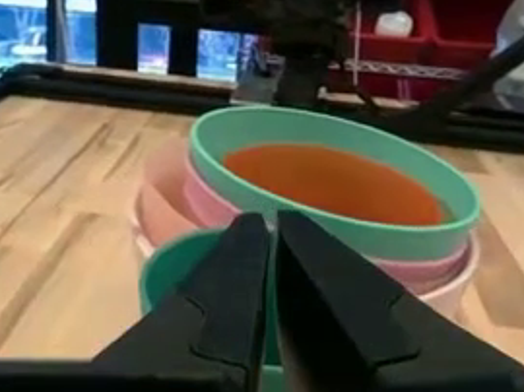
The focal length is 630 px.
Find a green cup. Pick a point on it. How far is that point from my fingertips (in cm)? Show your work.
Where the fingertips would meet: pixel (263, 247), depth ≈ 11.0 cm
Green cup: pixel (249, 125), depth ≈ 37.8 cm
Forward = object depth - fingertip depth = 37.8 - 11.0 = 26.8 cm
Right of the fingertips ≈ 1.6 cm
Down from the fingertips ≈ -2.7 cm
Distance = sqrt(forward^2 + right^2 + down^2) = sqrt(26.8^2 + 1.6^2 + (-2.7)^2) = 27.0 cm
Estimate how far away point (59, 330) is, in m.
0.370
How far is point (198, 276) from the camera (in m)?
0.079
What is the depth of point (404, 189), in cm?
36.4
